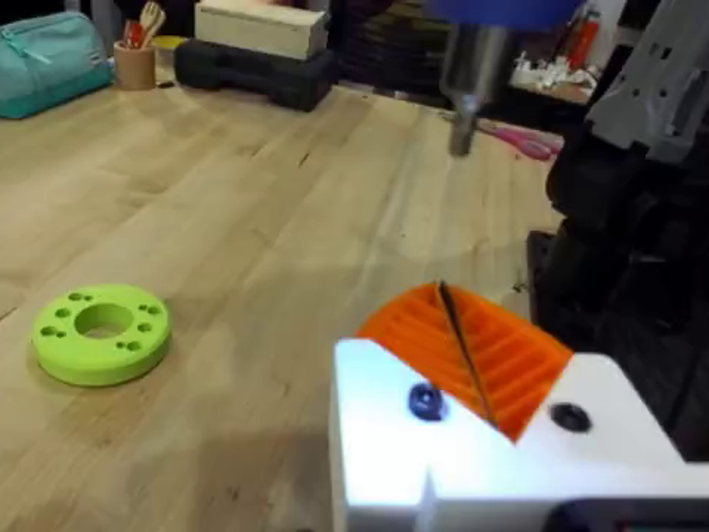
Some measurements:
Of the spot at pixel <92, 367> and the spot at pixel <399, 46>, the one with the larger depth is the spot at pixel <399, 46>.
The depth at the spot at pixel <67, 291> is 16.1 in.
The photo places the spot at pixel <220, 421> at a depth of 13.2 in.
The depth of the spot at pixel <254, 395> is 14.1 in.
